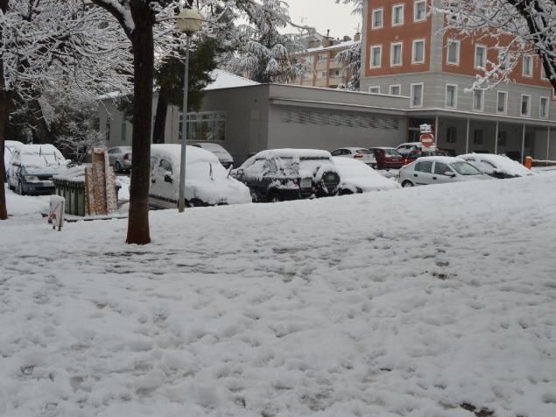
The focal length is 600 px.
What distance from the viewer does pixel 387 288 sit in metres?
6.67

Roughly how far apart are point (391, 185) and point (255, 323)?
13.5 meters

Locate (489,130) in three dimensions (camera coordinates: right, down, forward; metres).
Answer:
(15.95, -5.90, 44.73)

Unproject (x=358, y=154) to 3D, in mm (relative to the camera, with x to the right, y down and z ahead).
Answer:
(4076, -2731, 30179)

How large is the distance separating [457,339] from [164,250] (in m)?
4.63

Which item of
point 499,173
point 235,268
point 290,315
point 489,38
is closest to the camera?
point 290,315

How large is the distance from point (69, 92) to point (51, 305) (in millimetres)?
14442

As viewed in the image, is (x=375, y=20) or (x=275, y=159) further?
(x=375, y=20)

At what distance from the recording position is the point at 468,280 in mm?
6835

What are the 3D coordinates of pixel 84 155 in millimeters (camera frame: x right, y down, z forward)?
(-13954, -3834, 43211)

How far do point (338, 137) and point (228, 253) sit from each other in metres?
28.2

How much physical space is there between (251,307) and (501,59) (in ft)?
28.6

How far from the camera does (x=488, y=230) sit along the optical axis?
9.78 m

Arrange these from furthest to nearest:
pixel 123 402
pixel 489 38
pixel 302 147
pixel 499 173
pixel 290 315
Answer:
pixel 489 38
pixel 302 147
pixel 499 173
pixel 290 315
pixel 123 402

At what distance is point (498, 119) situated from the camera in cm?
4035

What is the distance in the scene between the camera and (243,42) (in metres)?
43.5

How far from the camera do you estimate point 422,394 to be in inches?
171

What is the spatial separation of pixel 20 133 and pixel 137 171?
33.1 metres

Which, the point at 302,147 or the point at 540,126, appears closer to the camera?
the point at 302,147

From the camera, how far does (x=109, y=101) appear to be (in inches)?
1789

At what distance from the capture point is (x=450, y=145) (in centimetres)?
4247

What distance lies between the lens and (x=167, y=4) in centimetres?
1384

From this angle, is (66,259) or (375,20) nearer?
(66,259)
